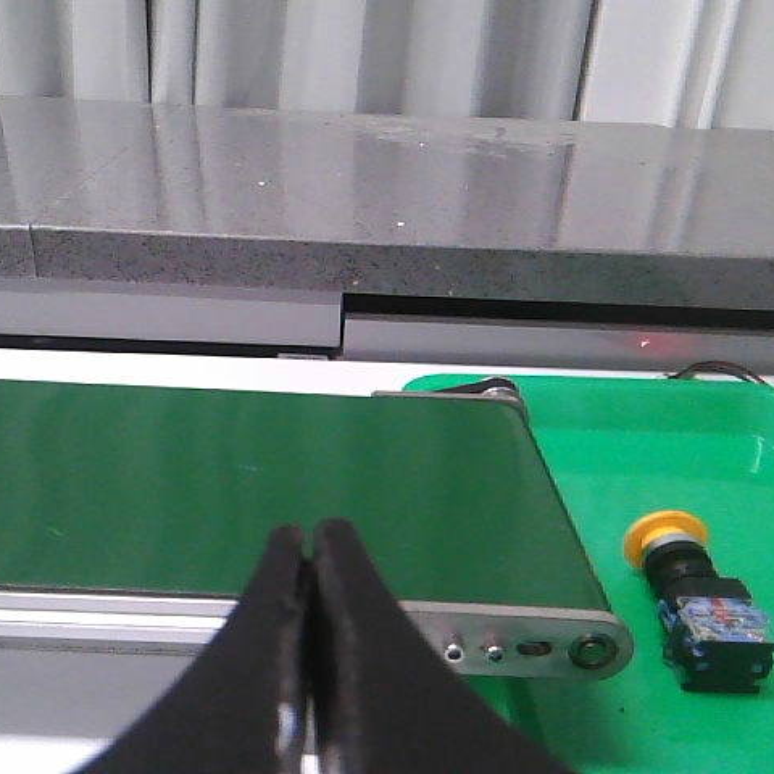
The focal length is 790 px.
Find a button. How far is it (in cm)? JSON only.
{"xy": [699, 594], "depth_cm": 33.6}
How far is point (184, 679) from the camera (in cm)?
7.4
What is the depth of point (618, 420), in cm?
51.1
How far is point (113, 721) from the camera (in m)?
0.30
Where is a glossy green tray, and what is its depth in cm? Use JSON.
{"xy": [702, 468], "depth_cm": 48.5}
